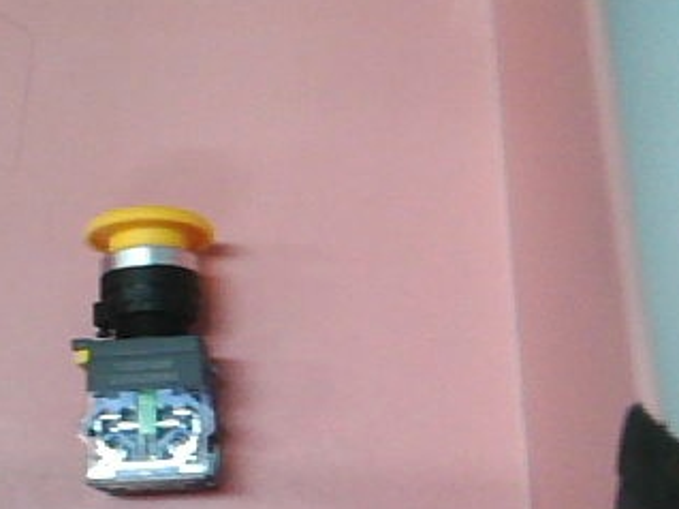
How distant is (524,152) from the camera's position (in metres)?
0.315

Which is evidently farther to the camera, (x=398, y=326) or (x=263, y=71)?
(x=263, y=71)

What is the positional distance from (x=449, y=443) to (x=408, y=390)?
0.062 ft

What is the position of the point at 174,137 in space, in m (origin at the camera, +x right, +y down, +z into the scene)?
(-0.055, -0.039, 0.344)

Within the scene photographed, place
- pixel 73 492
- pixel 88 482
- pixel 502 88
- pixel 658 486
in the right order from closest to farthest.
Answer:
pixel 658 486 → pixel 88 482 → pixel 73 492 → pixel 502 88

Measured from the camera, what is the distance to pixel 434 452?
12.00 inches

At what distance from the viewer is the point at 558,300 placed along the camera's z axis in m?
0.275

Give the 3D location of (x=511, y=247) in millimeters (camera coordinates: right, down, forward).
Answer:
(53, -2, 330)

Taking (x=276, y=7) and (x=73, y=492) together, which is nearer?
(x=73, y=492)

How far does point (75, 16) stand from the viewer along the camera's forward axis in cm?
36.2

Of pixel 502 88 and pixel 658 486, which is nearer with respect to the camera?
pixel 658 486

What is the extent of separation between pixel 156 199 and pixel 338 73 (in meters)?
0.075

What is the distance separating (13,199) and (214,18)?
94 mm

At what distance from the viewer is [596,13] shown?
0.252m

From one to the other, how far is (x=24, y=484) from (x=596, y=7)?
0.202 meters

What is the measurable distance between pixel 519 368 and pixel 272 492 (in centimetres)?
8.1

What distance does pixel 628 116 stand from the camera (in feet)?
1.163

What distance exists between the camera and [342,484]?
0.987ft

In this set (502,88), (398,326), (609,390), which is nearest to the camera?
(609,390)

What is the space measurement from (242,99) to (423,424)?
0.405 feet

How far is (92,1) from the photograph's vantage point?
0.365m

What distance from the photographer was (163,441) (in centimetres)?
27.7

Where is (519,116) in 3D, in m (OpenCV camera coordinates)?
(0.054, -0.042, 0.322)
